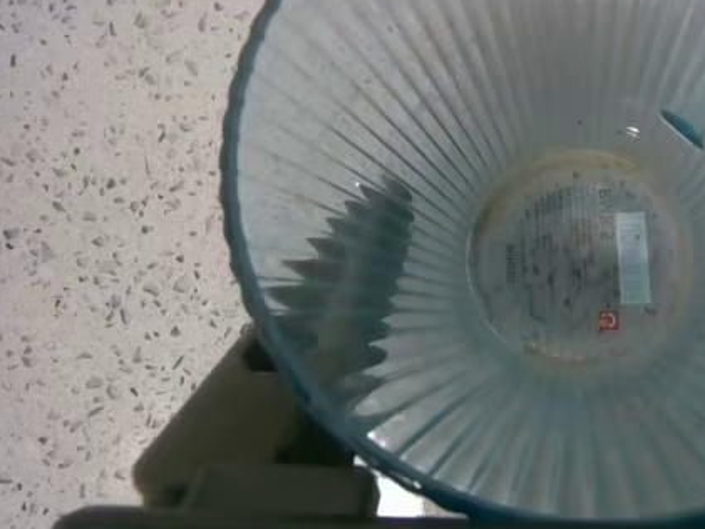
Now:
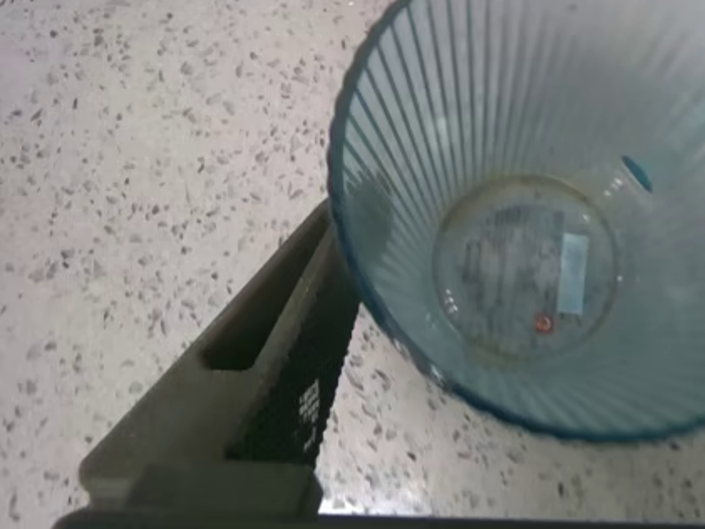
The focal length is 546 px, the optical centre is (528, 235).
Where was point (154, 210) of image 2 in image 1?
[109, 183]
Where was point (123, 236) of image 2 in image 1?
[74, 214]
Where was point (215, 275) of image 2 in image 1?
[180, 257]
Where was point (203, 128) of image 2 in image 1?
[163, 90]
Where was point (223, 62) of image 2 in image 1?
[184, 14]
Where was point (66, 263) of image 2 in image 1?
[9, 244]
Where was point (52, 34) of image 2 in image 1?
out of view
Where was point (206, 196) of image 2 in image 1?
[169, 169]
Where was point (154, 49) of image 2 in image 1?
out of view
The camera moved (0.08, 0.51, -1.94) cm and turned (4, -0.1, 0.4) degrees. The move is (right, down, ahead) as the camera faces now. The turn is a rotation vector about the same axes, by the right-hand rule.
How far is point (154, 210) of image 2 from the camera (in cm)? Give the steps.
Match in image 1: (109, 183)
Lens distortion: small
With the camera's turn undone = (109, 183) rotated by (-4, 0.1, -0.4) degrees = (112, 224)
Shift in x = 112 - 154 = -42 px
Pixels from centre = 112 - 528 = -416 px
Depth = (focal length × move right - pixels from centre × move ahead) / shift = (546 × 0.08 - (-416) × (-1.94)) / (-42) = (43.68 - 807.04) / (-42) = -763.36 / (-42) = 18.2 cm
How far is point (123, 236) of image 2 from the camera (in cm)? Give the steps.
Match in image 1: (74, 214)
Lens distortion: small
With the camera's turn undone = (74, 214) rotated by (-4, 0.1, -0.4) degrees = (76, 255)
Shift in x = 76 - 123 = -47 px
Pixels from centre = 76 - 528 = -452 px
Depth = (focal length × move right - pixels from centre × move ahead) / shift = (546 × 0.08 - (-452) × (-1.94)) / (-47) = (43.68 - 876.88) / (-47) = -833.2 / (-47) = 17.7 cm
